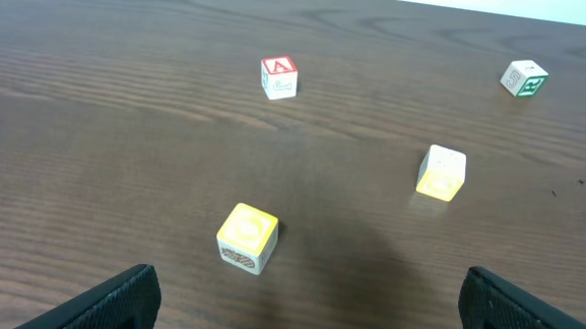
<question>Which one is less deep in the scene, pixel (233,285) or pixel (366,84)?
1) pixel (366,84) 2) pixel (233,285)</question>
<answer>2</answer>
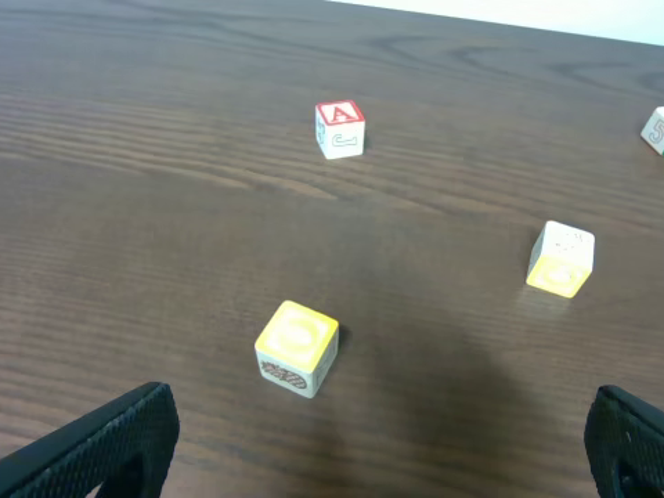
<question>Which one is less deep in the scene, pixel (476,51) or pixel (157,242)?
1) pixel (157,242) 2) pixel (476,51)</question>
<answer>1</answer>
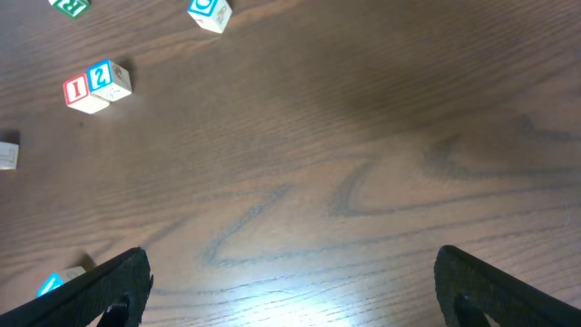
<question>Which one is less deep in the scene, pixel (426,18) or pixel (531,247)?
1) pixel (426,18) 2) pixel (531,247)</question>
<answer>2</answer>
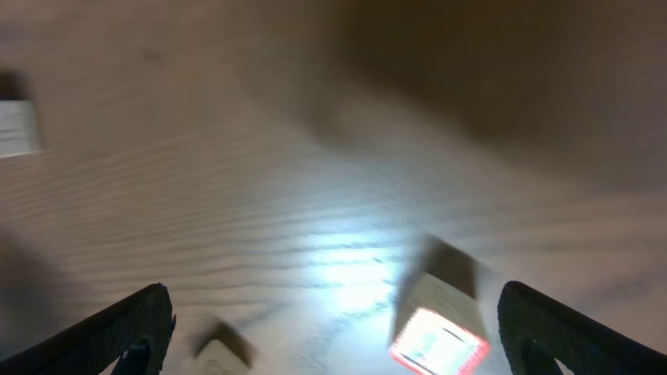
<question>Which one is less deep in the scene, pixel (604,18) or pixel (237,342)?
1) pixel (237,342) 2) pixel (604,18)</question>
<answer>2</answer>
